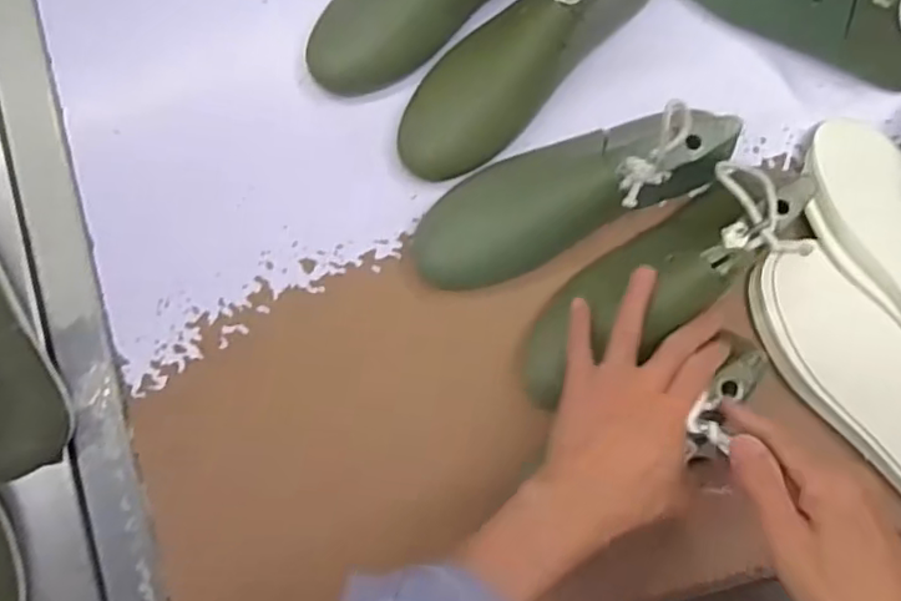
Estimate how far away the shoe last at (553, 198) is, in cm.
50.7
